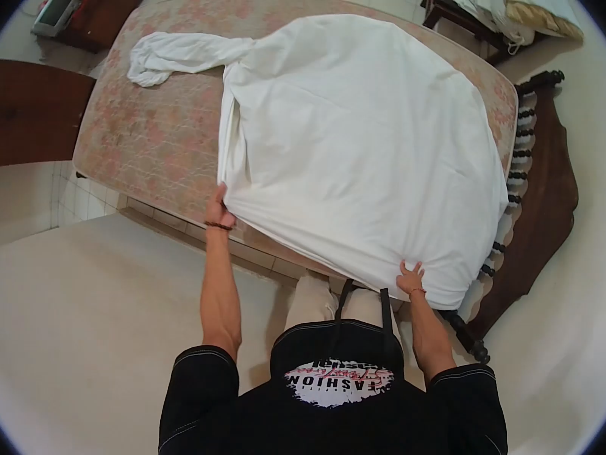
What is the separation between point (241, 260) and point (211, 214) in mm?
848

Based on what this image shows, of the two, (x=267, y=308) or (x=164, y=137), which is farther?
(x=267, y=308)

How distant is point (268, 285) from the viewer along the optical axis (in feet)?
3.880

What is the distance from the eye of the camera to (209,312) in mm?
387

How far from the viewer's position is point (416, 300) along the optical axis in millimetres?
532

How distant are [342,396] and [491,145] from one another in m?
0.834

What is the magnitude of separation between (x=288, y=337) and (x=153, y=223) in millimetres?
1111

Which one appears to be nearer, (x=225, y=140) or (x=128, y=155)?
(x=225, y=140)

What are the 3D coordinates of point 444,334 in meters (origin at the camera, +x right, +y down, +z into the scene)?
(0.294, 0.221, 0.382)

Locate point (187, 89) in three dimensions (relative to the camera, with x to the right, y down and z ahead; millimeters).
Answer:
(-429, -517, 683)

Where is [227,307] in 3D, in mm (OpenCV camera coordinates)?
(-143, 151, 409)

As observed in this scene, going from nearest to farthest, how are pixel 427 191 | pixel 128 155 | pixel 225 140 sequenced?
pixel 225 140
pixel 427 191
pixel 128 155

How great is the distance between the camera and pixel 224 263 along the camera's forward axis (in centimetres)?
47.0

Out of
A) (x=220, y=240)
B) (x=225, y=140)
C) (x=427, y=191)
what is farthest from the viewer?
(x=427, y=191)

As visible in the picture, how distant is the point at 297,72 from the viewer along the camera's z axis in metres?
0.613

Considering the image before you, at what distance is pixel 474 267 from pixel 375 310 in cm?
44.9

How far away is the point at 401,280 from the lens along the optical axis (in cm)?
65.8

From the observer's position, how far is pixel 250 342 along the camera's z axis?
0.772 m

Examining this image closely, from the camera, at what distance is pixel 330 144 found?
66.7cm

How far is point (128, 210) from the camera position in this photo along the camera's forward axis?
1.375 metres

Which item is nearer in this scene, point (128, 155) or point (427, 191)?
point (427, 191)

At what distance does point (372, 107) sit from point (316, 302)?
609mm

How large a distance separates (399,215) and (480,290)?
1.582 feet
